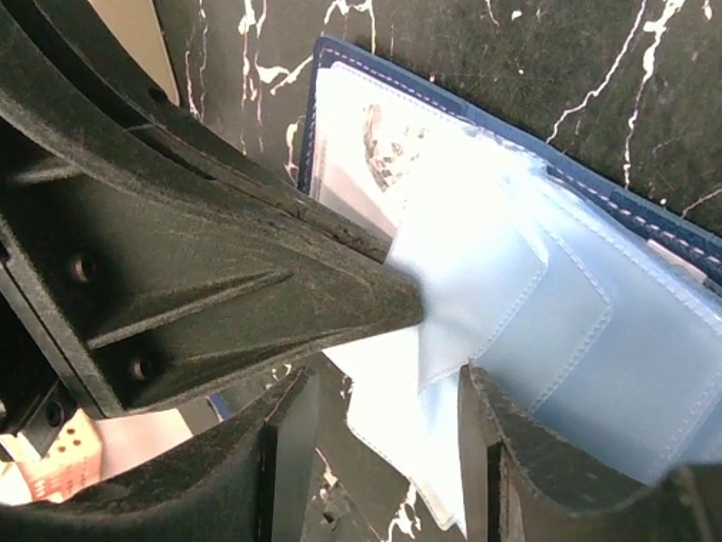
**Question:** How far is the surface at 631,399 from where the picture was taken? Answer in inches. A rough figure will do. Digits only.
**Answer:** 4

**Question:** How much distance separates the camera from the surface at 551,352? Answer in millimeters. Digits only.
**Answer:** 124

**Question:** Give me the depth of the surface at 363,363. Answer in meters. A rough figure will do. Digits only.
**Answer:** 0.18

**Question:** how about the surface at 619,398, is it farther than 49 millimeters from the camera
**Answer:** yes

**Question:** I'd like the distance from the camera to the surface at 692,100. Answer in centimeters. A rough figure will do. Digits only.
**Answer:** 10

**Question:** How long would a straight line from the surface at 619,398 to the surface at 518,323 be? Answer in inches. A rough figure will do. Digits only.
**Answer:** 1

